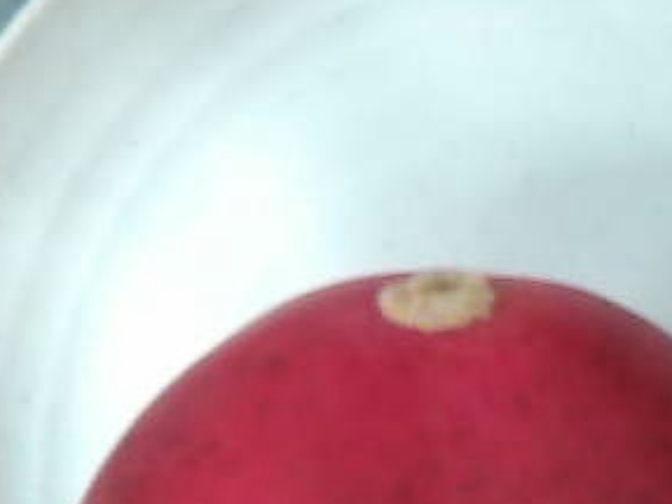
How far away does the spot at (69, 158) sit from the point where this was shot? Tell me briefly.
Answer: The spot at (69, 158) sits about 16.7 centimeters away.
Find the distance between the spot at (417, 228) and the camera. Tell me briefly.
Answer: Depth: 16.5 centimeters.
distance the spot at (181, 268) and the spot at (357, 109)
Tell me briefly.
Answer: 3.8 centimeters or so.
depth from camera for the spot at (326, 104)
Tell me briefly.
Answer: Roughly 17.1 centimeters.
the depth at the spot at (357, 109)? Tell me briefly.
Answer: It's about 16.9 centimeters away.
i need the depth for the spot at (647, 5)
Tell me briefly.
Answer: I'd estimate 15.4 centimeters.
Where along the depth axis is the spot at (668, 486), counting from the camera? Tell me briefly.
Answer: 7.7 centimeters from the camera.
